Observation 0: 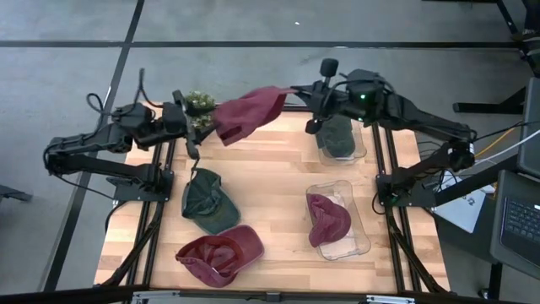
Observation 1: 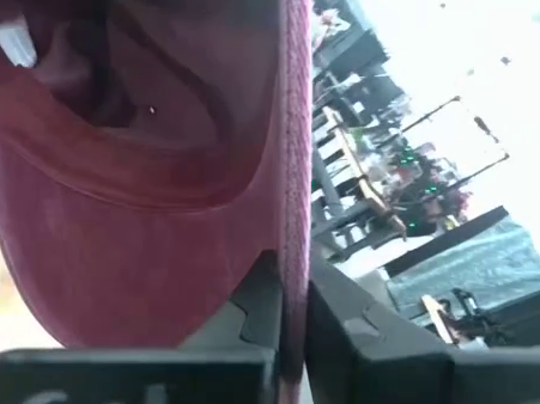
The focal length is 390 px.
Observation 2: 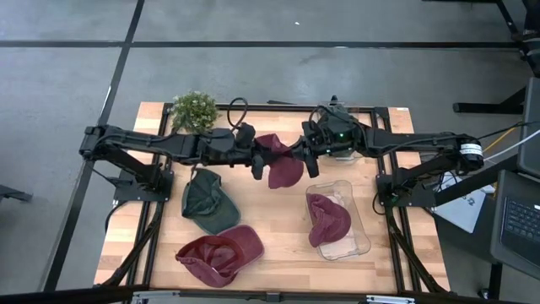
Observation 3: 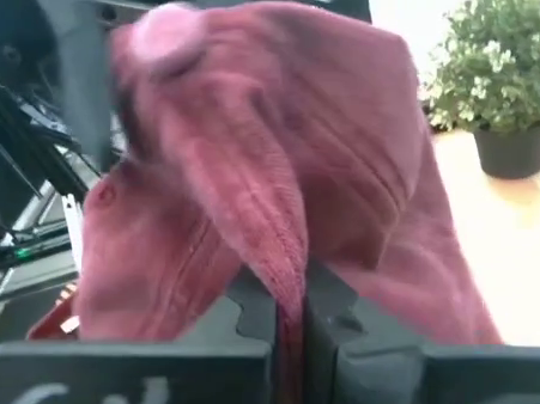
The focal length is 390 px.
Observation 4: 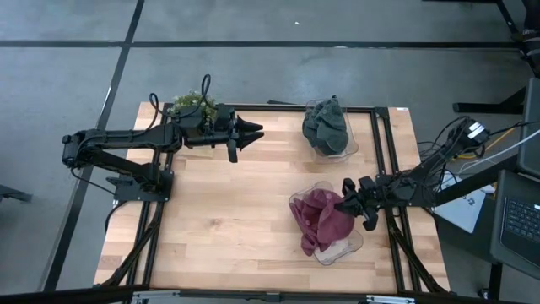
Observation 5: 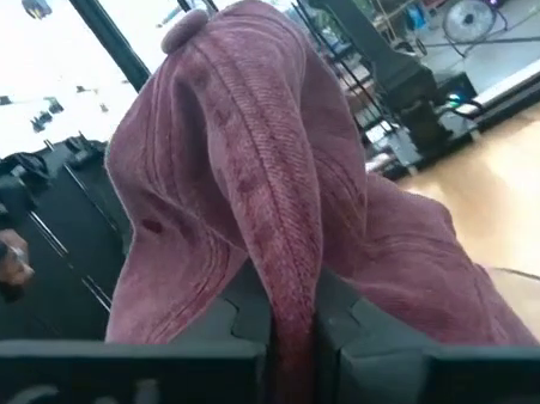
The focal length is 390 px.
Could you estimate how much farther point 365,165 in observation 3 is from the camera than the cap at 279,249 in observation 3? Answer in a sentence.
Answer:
Along the optical axis, point 365,165 in observation 3 lies beyond the cap at 279,249 in observation 3 by 22 mm.
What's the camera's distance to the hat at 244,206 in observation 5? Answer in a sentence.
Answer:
From the lens, the hat at 244,206 in observation 5 is about 85 mm away.
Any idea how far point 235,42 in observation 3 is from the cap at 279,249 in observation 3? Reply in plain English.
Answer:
Straight-line distance, point 235,42 in observation 3 to the cap at 279,249 in observation 3: 53 mm.
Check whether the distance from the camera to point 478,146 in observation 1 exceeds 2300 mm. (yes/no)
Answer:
yes
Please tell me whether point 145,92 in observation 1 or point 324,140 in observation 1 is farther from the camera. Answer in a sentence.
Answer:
Comparing how far point 145,92 in observation 1 and point 324,140 in observation 1 are from the camera, the farther is point 324,140 in observation 1.
